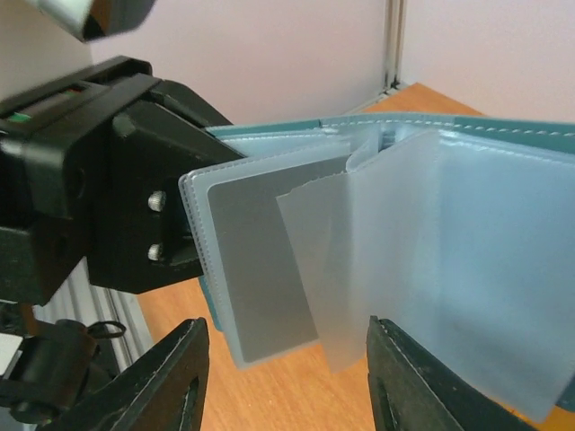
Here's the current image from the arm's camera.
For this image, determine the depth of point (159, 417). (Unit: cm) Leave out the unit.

6.5

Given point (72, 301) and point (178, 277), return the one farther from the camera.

point (72, 301)

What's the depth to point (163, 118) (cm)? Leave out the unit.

10.6

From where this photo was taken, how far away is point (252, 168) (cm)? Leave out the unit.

10.0

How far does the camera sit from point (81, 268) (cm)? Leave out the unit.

57.1

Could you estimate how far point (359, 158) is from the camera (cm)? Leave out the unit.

10.3

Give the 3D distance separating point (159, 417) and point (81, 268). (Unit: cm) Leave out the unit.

59.5

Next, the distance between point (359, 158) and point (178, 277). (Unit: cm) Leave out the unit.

7.7

